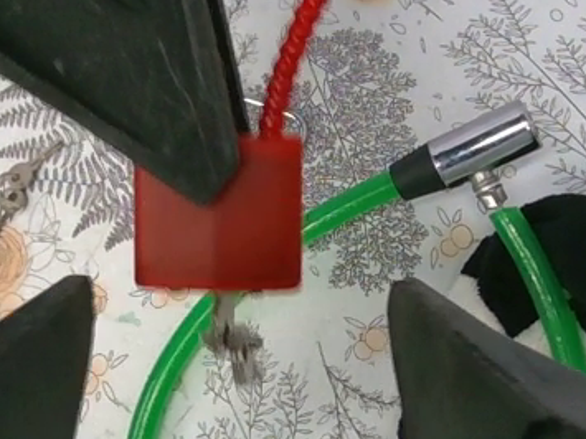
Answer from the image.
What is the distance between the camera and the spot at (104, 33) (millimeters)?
Depth: 124 mm.
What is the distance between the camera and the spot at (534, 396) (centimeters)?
8.6 cm from the camera.
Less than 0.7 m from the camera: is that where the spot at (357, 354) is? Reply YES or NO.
YES
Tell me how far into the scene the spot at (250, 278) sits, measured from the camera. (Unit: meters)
Depth: 0.138 m.
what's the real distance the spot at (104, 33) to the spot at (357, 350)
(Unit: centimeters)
I'd say 22.3 cm.
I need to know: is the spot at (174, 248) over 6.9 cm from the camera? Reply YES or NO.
YES
